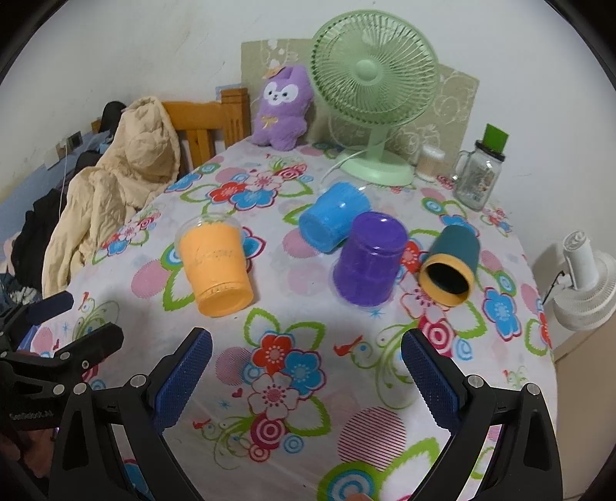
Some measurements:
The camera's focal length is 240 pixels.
- From this vantage point, how far off is the green desk fan @ (374, 96)?
- Roughly 29 cm
- What's the camera depth reading for the beige coat @ (116, 193)?
- Roughly 44 cm
- Judging from the image, how far is the purple plush toy @ (283, 110) from the purple cup @ (370, 258)?
- Roughly 43 cm
- Estimate depth: the orange cup @ (216, 266).
- Roughly 19 cm
- farther from camera: the wooden chair @ (208, 123) than the purple plush toy @ (283, 110)?
- Yes
- Between the blue cup @ (331, 222) and the flowered tablecloth @ (293, 370), which is further from where the shot was taken?
- The blue cup
- Measure the straight-line distance from the beige coat @ (116, 193) to the orange cup @ (216, 266).
- Roughly 50 cm
- From the camera's point of view, is the purple cup @ (370, 258) or point (399, 207) farther away?
- Point (399, 207)
